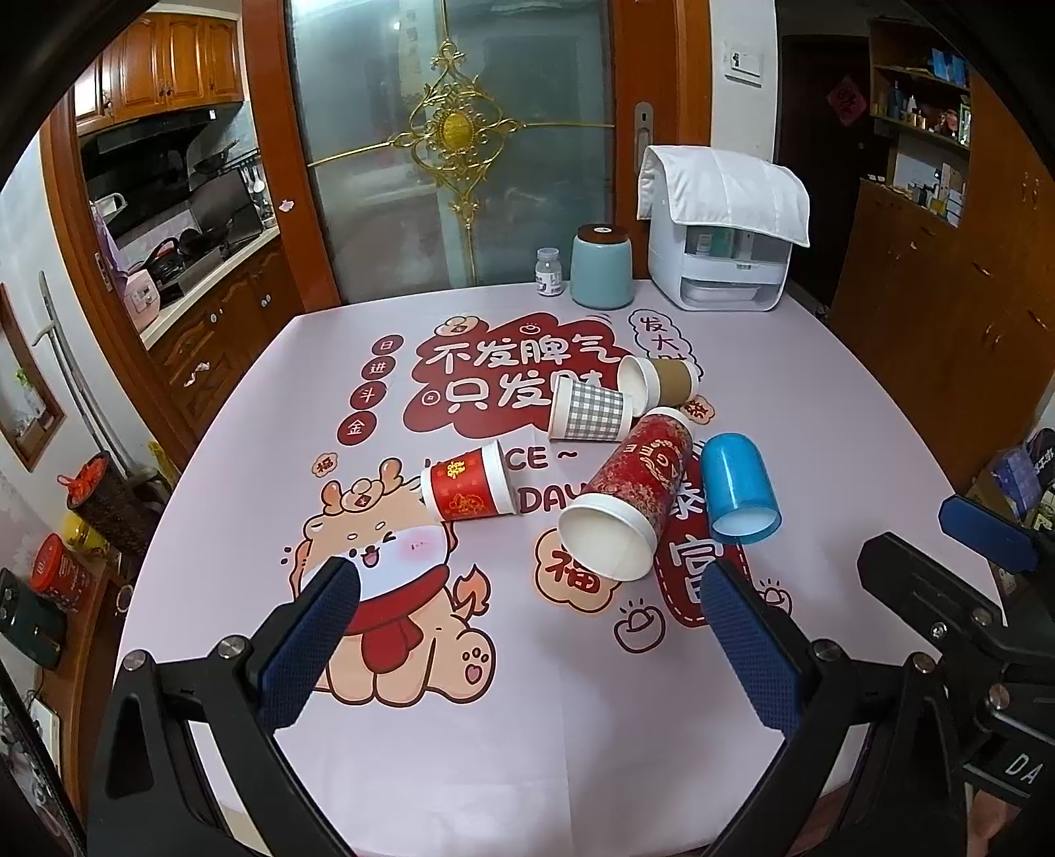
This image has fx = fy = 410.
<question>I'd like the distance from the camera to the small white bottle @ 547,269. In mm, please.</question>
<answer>Around 695 mm.</answer>
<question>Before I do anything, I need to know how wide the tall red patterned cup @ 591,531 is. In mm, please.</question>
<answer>Around 70 mm.</answer>
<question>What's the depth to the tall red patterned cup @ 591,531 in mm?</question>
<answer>Around 353 mm.</answer>
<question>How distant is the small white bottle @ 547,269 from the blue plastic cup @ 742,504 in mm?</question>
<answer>Around 553 mm.</answer>
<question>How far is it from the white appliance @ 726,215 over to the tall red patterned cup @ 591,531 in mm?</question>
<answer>Around 538 mm.</answer>
